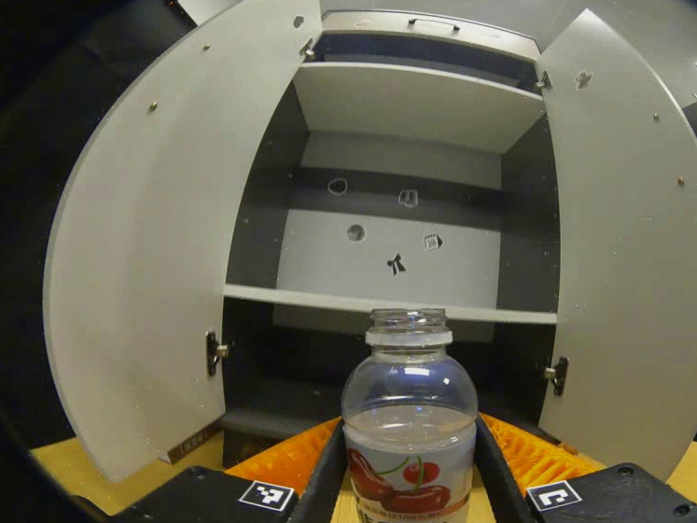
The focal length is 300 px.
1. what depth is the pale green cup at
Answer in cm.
This photo doesn't show any pale green cup.
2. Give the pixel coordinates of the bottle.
column 409, row 440
